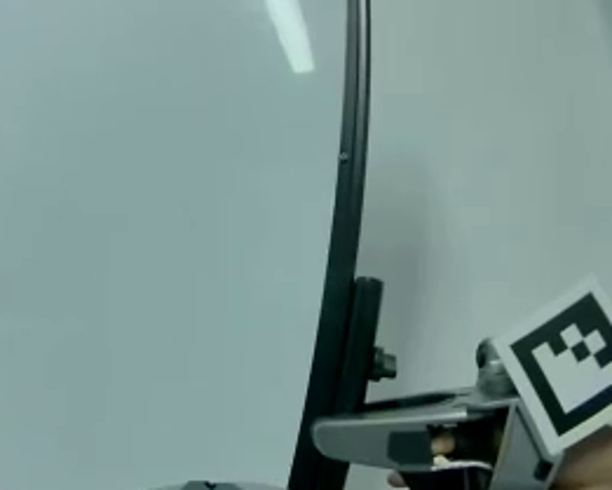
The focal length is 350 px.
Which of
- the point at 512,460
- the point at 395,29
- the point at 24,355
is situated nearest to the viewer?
the point at 512,460

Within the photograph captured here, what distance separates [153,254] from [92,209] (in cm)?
9.5

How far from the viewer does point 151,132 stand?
330mm

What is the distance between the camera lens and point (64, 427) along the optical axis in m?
0.271

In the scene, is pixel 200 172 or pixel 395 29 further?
pixel 395 29

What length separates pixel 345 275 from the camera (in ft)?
0.822

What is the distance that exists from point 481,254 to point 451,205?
10.5 centimetres

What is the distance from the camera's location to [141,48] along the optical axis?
1.188ft

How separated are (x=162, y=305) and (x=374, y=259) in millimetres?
461

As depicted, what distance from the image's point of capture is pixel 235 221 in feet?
0.928

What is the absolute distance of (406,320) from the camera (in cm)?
64.4

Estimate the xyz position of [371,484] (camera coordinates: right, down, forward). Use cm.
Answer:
(14.4, 43.3, 57.8)

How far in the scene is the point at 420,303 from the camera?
2.126ft

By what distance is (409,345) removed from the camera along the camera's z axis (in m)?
0.633

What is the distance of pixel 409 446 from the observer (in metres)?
0.197

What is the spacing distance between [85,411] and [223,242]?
0.717ft

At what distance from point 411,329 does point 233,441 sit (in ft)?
1.517

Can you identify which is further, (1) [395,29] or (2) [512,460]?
(1) [395,29]

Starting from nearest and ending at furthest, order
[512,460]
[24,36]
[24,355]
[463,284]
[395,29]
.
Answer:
1. [512,460]
2. [24,355]
3. [24,36]
4. [463,284]
5. [395,29]

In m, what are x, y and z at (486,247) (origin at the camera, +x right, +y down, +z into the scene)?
(0.335, -0.003, 0.661)

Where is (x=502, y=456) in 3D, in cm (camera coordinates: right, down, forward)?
(10.7, 10.1, 15.9)

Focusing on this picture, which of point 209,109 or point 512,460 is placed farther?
point 209,109

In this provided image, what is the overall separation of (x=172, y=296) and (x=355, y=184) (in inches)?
6.87
